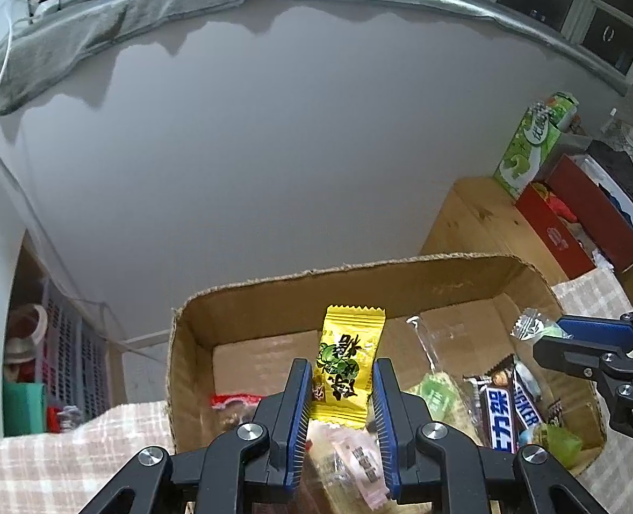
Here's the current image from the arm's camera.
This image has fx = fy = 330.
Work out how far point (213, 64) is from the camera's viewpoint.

Approximately 39.8 centimetres.

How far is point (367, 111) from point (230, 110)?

Approximately 23.9 centimetres.

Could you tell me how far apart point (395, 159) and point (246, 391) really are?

Approximately 59.2 centimetres.

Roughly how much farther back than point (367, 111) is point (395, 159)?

Approximately 12.0 centimetres.

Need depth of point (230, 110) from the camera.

Approximately 46.8 centimetres.

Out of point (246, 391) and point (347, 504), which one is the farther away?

Point (246, 391).

